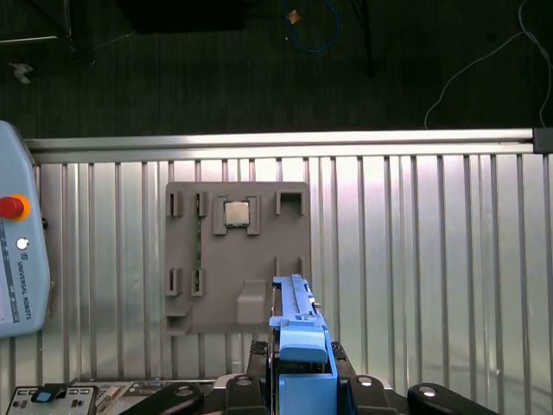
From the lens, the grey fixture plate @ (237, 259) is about 0.489 m away.
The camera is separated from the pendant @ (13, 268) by 0.459 m.
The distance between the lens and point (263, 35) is 1.317 m.
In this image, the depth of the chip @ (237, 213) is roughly 0.479 m.
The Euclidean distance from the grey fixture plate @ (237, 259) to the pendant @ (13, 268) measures 0.303 m.
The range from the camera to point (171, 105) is 1.310 m.
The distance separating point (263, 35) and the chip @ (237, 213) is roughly 1.081 m.
